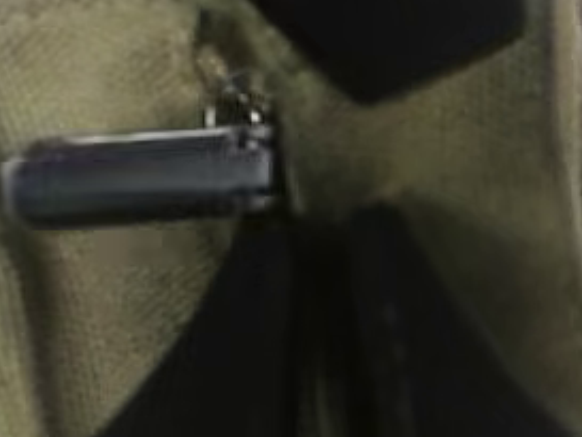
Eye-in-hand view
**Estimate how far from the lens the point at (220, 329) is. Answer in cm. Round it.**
It's about 9 cm away.

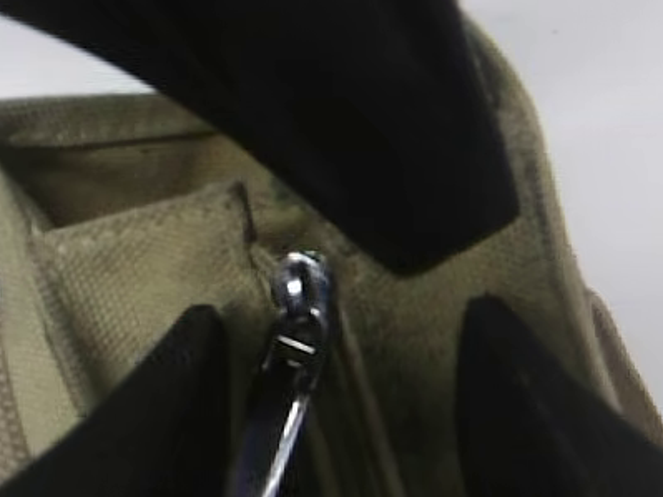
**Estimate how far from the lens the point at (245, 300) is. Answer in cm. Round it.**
It's about 14 cm away.

